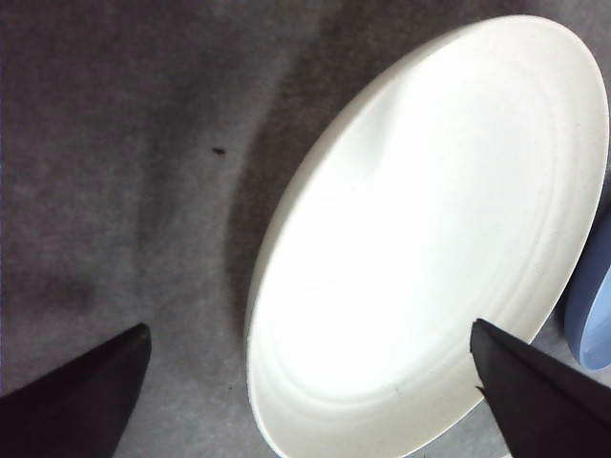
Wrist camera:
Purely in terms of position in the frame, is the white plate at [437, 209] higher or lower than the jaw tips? higher
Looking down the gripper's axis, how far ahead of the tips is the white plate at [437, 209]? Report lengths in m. 0.085
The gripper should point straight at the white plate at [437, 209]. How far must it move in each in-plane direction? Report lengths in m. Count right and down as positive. 0.056, -0.010
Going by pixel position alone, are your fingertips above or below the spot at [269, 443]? above
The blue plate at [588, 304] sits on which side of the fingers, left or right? right
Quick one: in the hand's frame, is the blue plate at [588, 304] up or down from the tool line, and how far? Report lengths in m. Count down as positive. 0.081
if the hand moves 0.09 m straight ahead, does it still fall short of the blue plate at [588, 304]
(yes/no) yes
